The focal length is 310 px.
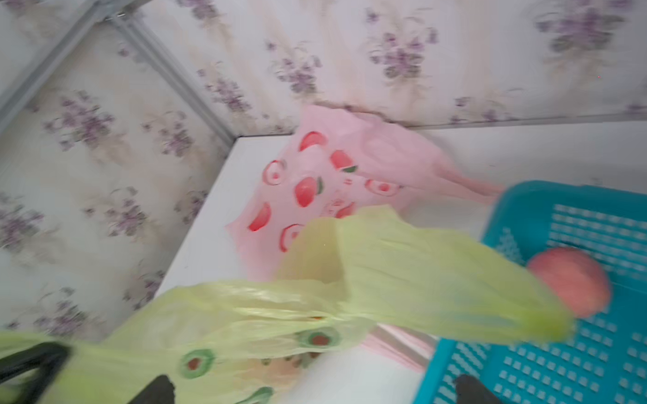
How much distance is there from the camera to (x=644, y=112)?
0.446m

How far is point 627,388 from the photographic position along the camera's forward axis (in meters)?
0.306

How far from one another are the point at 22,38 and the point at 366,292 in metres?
0.716

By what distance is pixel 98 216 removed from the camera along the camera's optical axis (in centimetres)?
64.9

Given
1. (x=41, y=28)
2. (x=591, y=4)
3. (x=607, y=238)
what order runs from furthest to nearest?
(x=41, y=28), (x=591, y=4), (x=607, y=238)

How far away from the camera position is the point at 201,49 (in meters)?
0.669

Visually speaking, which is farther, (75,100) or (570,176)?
(75,100)

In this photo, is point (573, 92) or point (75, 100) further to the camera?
point (75, 100)

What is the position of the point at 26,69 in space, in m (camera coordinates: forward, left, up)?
(0.521, 0.513, 0.212)

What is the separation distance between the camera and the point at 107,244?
669 mm

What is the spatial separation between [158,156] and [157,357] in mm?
634

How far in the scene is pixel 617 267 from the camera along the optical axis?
343 mm

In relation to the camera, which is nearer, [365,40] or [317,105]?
[365,40]

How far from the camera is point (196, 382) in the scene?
10.04 inches

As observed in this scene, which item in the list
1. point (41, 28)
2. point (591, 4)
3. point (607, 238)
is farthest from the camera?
point (41, 28)

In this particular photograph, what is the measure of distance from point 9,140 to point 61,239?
188 mm

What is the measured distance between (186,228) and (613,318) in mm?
837

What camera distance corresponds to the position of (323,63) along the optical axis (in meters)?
0.597

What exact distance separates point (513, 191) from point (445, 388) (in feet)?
0.683

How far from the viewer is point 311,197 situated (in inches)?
23.91

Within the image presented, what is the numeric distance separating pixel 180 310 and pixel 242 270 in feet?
1.224

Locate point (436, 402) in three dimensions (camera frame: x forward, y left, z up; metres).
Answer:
(0.290, -0.106, -0.177)

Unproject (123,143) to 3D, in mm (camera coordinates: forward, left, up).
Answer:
(681, 449, 121)
